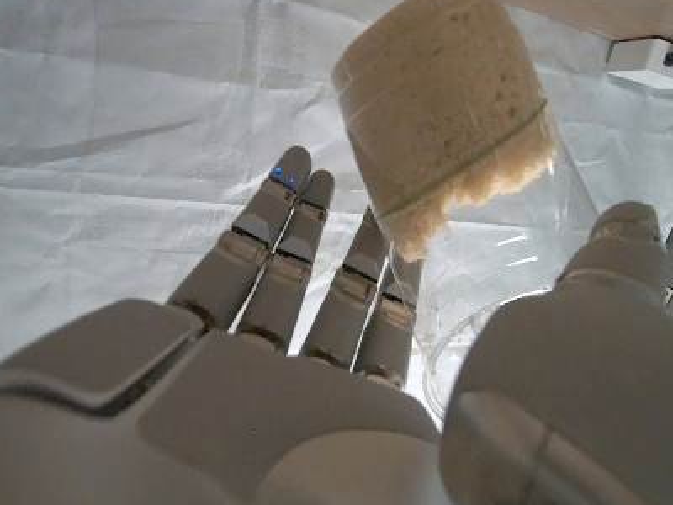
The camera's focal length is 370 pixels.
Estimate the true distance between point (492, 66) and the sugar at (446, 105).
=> approximately 1.4 cm
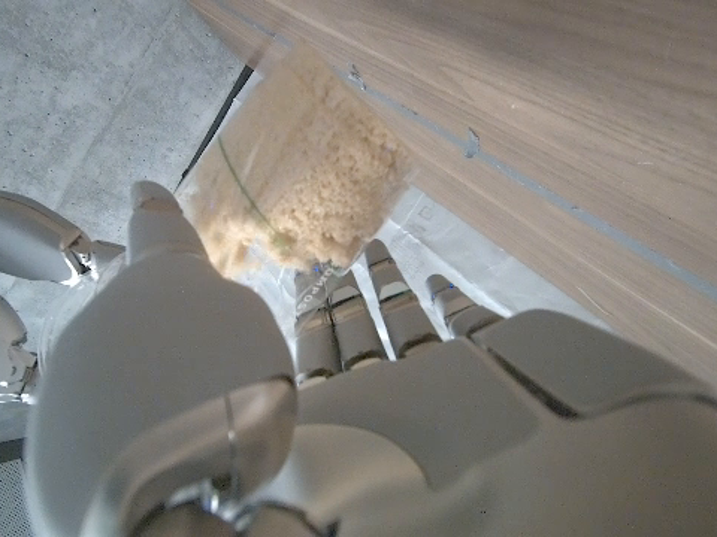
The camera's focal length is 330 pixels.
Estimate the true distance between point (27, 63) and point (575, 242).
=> approximately 101.1 cm
